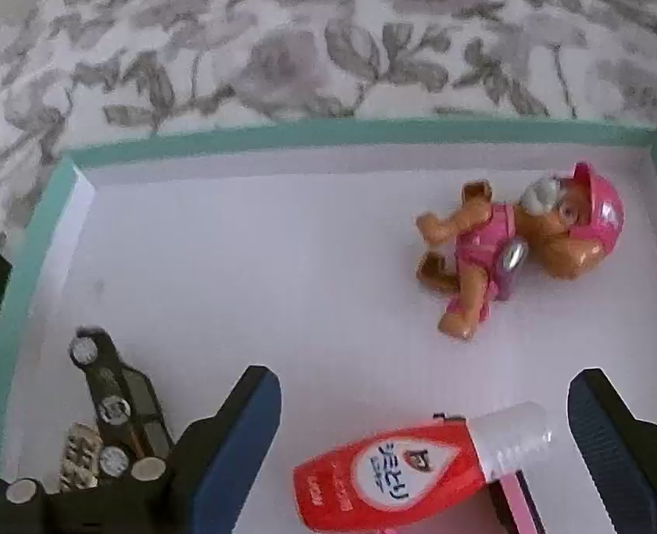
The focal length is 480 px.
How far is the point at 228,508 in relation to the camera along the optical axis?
0.290 ft

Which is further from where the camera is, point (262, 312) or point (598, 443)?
point (262, 312)

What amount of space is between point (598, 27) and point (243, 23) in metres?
0.24

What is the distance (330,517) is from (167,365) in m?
0.10

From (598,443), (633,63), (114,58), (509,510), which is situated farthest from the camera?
(114,58)

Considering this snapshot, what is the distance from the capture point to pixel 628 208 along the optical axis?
0.18m

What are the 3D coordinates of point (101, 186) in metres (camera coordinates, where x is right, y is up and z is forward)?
(-0.128, 0.042, 0.243)

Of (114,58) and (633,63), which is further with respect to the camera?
(114,58)

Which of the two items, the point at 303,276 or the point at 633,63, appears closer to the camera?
the point at 303,276

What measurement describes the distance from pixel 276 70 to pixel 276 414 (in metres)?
0.21

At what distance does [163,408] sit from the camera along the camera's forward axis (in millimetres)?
182

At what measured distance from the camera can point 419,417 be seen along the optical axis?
16.2 centimetres

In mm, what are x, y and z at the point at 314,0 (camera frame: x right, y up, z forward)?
(-16, 184, 298)

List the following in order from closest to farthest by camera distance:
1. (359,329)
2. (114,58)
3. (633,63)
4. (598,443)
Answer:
(598,443), (359,329), (633,63), (114,58)

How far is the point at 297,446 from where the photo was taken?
0.542ft

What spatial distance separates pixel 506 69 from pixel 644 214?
112 mm

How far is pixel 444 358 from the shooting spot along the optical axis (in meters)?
0.17

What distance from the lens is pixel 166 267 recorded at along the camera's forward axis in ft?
0.70

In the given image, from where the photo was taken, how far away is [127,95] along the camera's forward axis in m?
0.28

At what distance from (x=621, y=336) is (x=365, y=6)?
0.25m

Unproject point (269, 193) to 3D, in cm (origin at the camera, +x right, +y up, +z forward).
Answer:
(-2.8, 3.4, 22.0)

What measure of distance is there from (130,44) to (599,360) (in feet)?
1.21

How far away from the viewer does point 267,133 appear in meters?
0.20
